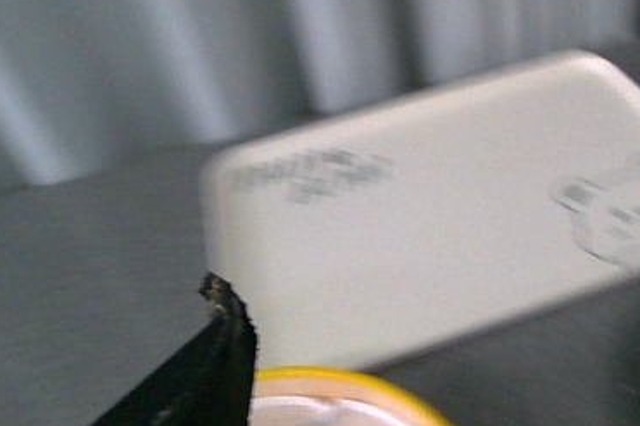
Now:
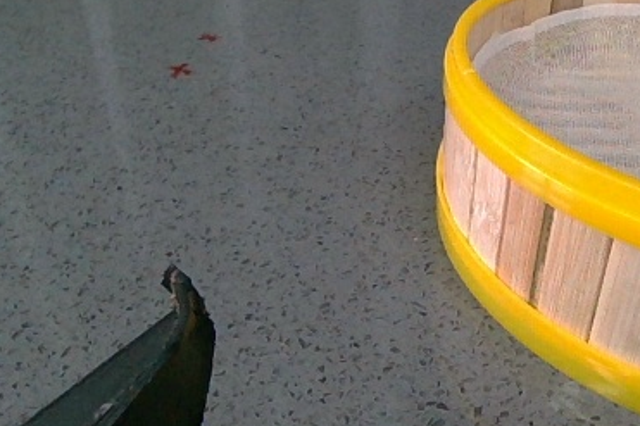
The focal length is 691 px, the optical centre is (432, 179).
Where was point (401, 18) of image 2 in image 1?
[48, 370]
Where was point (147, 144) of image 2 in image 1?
out of view
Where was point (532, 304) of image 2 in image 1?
out of view
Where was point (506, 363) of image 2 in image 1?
out of view
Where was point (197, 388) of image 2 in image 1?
on the gripper
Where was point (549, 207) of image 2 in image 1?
out of view
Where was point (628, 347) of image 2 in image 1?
out of view
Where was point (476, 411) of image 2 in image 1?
out of view
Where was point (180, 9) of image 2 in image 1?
out of view
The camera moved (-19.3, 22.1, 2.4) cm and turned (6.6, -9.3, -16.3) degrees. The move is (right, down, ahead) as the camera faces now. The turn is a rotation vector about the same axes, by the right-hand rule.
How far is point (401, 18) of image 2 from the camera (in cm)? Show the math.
Match in image 1: (48, 370)
Lens distortion: small
Corrected for the turn = (48, 370) rotated by (-6.6, 9.3, 16.3) degrees = (128, 343)
Shift in y = 343 - 18 = 325 px
Pixels from centre = 343 - 179 = 164 px
Depth = (focal length * move down - pixels from centre * move ahead) / shift = (691 * 22.1 - 164 * 2.4) / 325 = (15271.1 - 393.6) / 325 = 14877.5 / 325 = 45.8 cm
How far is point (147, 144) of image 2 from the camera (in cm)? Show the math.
Match in image 1: out of view, so can't triangulate
Depth by eye ~ 30.4 cm
